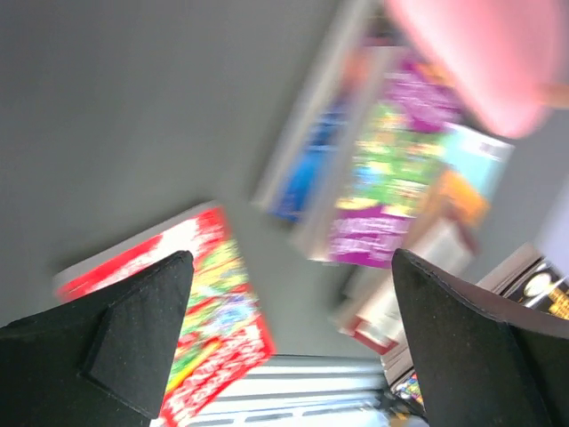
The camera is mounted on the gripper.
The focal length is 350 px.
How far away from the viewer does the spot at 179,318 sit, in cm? Approximately 13.3cm.
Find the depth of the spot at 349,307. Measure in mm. I'd say 422mm.
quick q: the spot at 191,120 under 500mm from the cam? Yes.
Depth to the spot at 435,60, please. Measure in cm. The depth is 36.0cm.
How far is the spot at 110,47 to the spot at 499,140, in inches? approx 20.4in
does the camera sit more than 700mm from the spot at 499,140 No.
